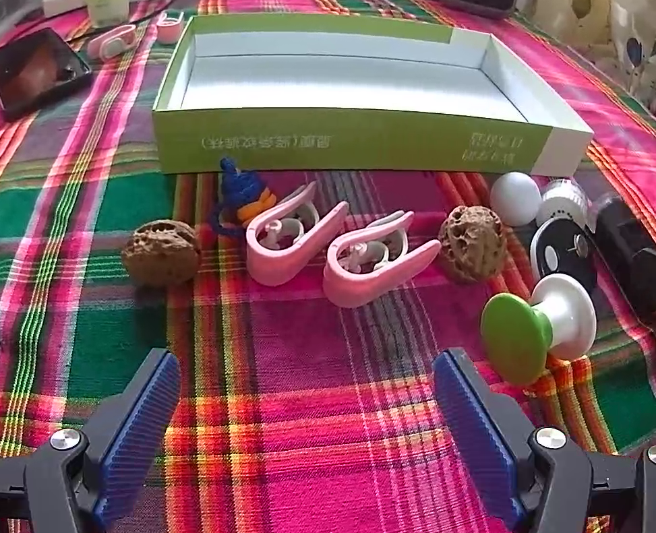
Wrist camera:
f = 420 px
how far between the green box located at <361, 145> and the table located at <307, 529>
(Unit: centimeters) Round it. Number only.
=> 16
Do you think the table located at <307, 529> or the green box located at <361, 145> is closer to the camera?
=> table
Can you tell how far pixel <577, 271> is from the camera (centimeters)? Round it. Number only.
=> 16
delta depth pixel <525, 149> vs pixel <219, 440> (centimeters)? Round it. Number only.
=> 9
Estimate the camera's range to pixel <449, 378>. (Unit: centimeters) Round it. Number only.
=> 10
Which is the far one, pixel <515, 226> or pixel <476, 358>?
=> pixel <515, 226>
Camera-to-pixel <530, 137> range (centimeters)? Round it. Number only.
=> 20
how far is it pixel <219, 440> to pixel <577, 271>
(Unit: centimeters) Round it. Number only.
=> 15
